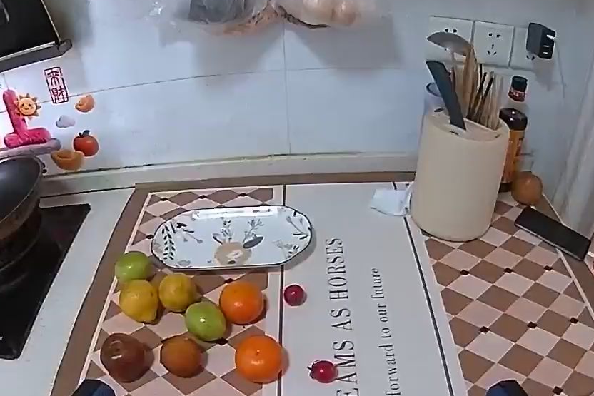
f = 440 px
Measured from the camera, the phone at pixel (552, 232) is 748 millimeters away.
Lengthwise, the empty oval patterned plate at pixel (231, 237) comes in at around 287 millimeters.
Taking depth into account, the empty oval patterned plate at pixel (231, 237) and the phone at pixel (552, 232) are 608 millimeters apart.
